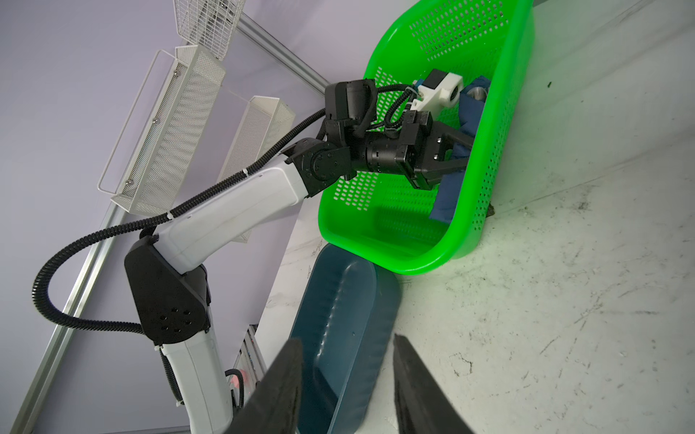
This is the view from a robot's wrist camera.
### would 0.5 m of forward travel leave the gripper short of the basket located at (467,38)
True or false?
False.

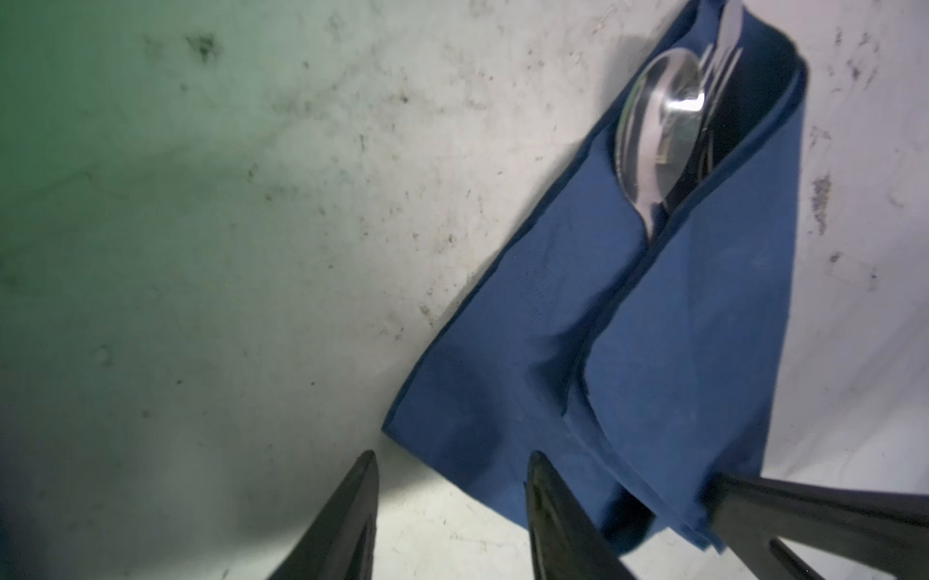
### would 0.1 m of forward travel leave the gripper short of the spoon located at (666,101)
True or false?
False.

